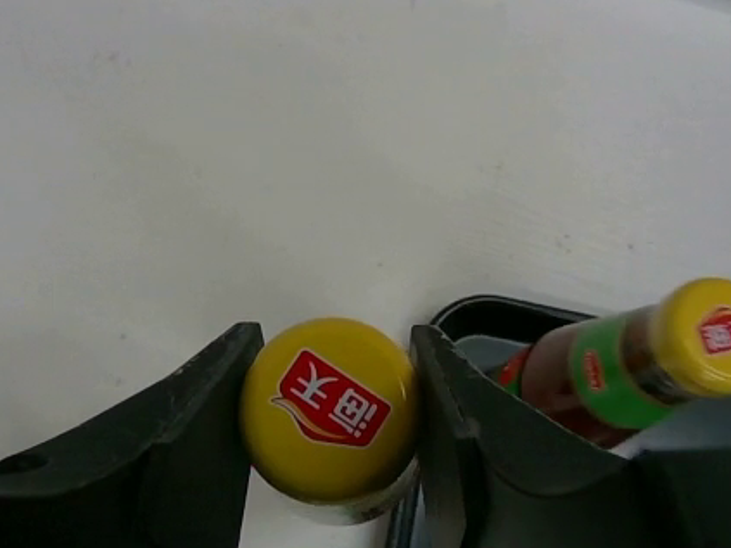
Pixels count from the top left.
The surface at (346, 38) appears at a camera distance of 0.435 metres.
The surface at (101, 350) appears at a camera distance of 0.358 metres.
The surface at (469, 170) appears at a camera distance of 0.412 metres.
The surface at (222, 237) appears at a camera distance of 0.383 metres.
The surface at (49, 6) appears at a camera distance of 0.422 metres.
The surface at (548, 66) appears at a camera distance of 0.442 metres.
